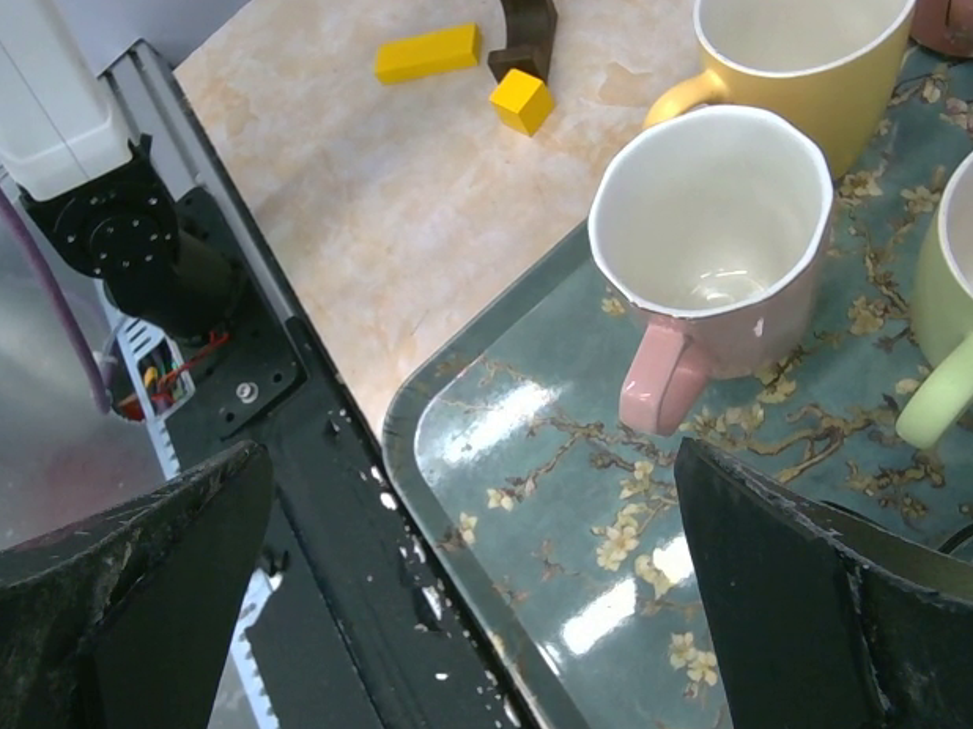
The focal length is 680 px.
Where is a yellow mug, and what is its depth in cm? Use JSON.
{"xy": [803, 37], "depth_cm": 31.7}
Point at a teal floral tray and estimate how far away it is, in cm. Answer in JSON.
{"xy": [531, 482], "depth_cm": 34.9}
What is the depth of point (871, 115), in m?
0.284
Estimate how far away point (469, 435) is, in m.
0.370
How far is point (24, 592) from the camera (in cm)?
7.0
